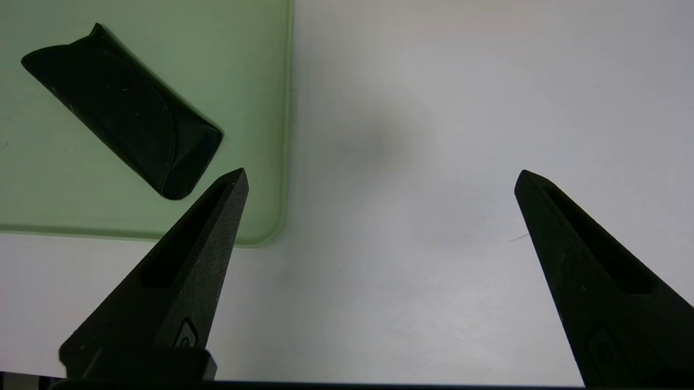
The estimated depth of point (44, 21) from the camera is 34.0 cm.
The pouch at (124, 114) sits 29.0 cm from the camera.
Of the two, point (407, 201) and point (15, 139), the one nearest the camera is point (407, 201).
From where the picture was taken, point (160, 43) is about 32.5 cm away.
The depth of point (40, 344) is 34.3 cm.
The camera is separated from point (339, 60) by 30.5 cm.
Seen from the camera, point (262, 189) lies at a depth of 31.3 cm.
